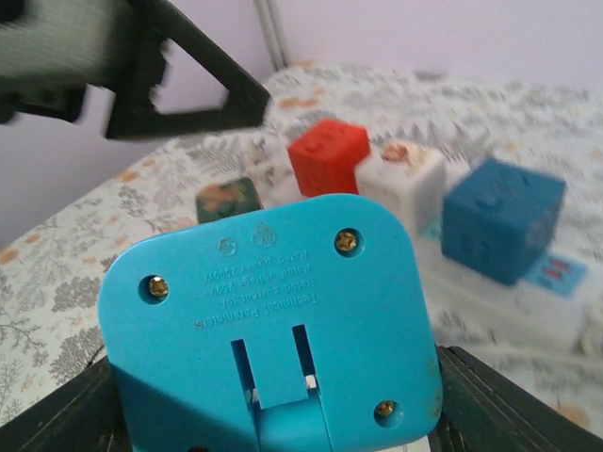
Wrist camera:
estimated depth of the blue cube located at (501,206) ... 264 millimetres
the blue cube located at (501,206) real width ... 81 millimetres
